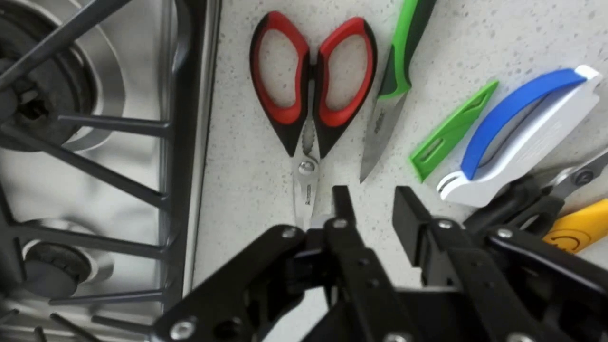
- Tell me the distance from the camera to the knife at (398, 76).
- around 25.7 cm
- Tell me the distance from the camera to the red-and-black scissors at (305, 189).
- around 32.6 cm
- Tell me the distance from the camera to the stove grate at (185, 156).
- around 26.1 cm
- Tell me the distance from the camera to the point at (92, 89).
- around 28.9 cm
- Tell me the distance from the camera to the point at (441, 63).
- around 26.2 cm
